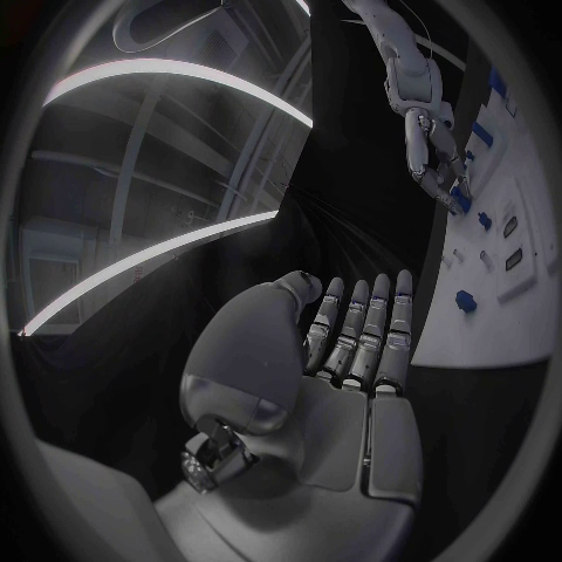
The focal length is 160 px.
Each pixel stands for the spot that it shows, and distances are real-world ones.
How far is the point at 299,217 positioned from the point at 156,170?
5.920ft

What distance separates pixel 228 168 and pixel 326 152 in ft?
5.269

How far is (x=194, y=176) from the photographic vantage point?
6.211 feet

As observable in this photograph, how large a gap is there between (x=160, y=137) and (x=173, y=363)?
1.952 m

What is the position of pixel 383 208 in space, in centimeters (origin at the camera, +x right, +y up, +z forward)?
(78.2, 46.1, 107.8)

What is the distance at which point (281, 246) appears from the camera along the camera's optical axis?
49.61 inches

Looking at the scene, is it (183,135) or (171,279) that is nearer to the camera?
(171,279)

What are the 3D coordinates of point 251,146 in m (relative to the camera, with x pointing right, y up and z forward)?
(-0.533, 1.746, 2.222)

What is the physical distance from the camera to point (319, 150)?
4.427 feet

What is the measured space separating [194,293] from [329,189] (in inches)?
49.16

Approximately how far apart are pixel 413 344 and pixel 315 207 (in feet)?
4.369

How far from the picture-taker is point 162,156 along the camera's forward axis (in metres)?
1.372

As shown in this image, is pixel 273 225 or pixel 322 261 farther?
pixel 273 225

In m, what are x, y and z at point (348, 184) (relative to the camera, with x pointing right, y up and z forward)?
(0.550, 0.671, 1.222)

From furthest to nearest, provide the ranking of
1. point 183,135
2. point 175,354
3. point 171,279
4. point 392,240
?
point 183,135 → point 392,240 → point 171,279 → point 175,354

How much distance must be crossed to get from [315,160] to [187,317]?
148.5cm

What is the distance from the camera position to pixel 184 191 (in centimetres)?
188.4

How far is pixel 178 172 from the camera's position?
167.3 cm

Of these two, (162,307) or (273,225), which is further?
(273,225)

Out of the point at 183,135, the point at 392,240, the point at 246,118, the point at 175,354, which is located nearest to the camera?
the point at 175,354

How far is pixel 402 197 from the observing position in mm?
980

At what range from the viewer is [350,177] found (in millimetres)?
1208

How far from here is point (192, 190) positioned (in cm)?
198.1
